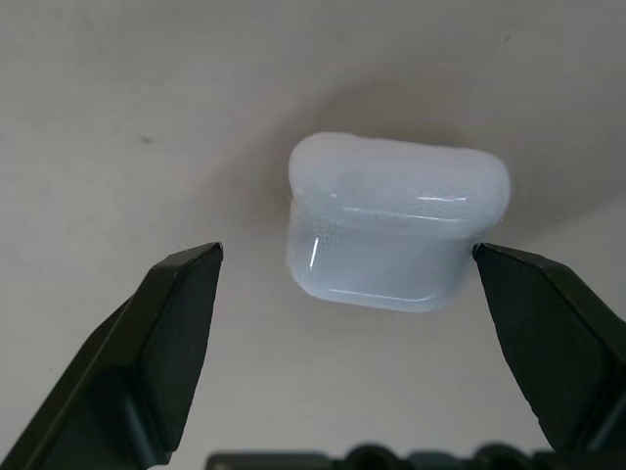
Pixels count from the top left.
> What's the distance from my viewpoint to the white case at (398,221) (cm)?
8.8 cm
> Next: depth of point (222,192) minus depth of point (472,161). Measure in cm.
2.3 cm
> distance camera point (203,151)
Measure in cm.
10.7 cm
